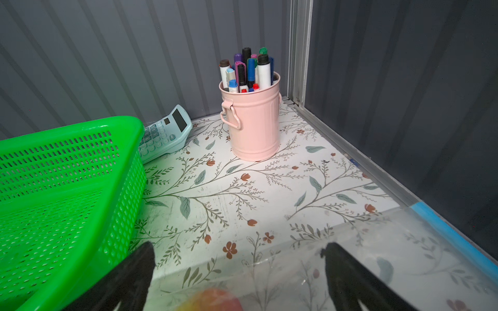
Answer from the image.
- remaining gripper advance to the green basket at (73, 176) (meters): 0.19
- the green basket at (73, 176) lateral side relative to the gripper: left
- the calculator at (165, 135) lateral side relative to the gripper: left
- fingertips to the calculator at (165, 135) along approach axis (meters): 0.27
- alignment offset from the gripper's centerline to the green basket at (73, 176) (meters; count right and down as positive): -0.29, 0.08
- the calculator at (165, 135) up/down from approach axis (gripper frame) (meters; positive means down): 0.04
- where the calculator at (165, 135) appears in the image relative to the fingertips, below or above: above
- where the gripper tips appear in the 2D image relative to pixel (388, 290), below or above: above
